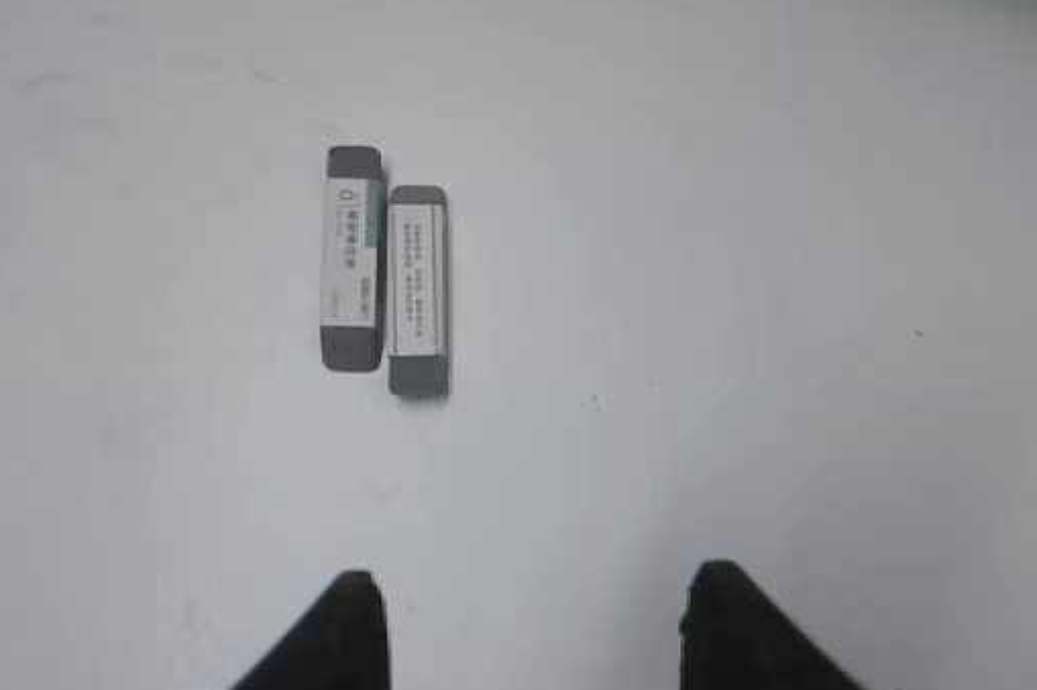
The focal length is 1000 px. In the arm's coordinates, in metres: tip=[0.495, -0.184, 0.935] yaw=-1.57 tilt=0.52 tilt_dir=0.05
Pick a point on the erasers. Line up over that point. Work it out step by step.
Erasers: pixel (418, 290)
Spot straight below the gripper: (548, 581)
Error right in the image ≈ -0.034 m
Error up in the image ≈ 0.078 m
Image right, in the arm's axes = (cos(yaw), sin(yaw)) = (cos(-1.57), sin(-1.57)) = (0.001, -1.000)
Image up, in the arm's axes = (-sin(yaw), cos(yaw)) = (1.000, 0.001)
Move = error right × image right + error up × image up = -0.034 × (0.001, -1.000) + 0.078 × (1.000, 0.001) = (0.078, 0.034) m
Goal = tip + move = (0.495, -0.184) + (0.078, 0.034) = (0.573, -0.150) m
Distance to move = √(0.078² + 0.034²) = 0.085 m
Lined up before the move (within 0.02 m)? 0.085 ≥ 0.02, so no
